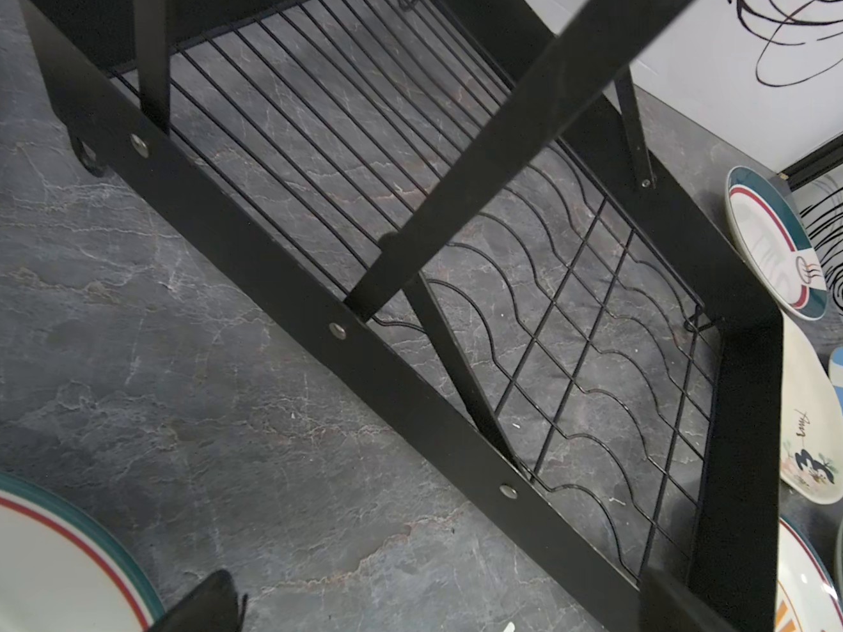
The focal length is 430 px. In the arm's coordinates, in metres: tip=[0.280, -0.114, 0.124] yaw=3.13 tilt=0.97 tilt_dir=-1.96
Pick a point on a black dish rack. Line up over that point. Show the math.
Black dish rack: pixel (348, 112)
Spot straight below the gripper: (305, 567)
Gap right in the image ≈ -0.004 m
Gap up in the image ≈ 0.250 m
Image right, in the arm's axes = (cos(yaw), sin(yaw)) = (cos(3.13), sin(3.13)) = (-1.000, 0.012)
Image up, in the arm's axes = (-sin(yaw), cos(yaw)) = (-0.012, -1.000)
Move = gap right × image right + gap up × image up = -0.004 × (-1.000, 0.012) + 0.250 × (-0.012, -1.000) = (0.001, -0.250) m
New position = tip + move = (0.280, -0.114) + (0.001, -0.250) = (0.281, -0.364) m
Length of the move = √(0.001² + (-0.250)²) = 0.250 m
Lined up before moving (within 0.02 m)? 0.250 ≥ 0.02, so no
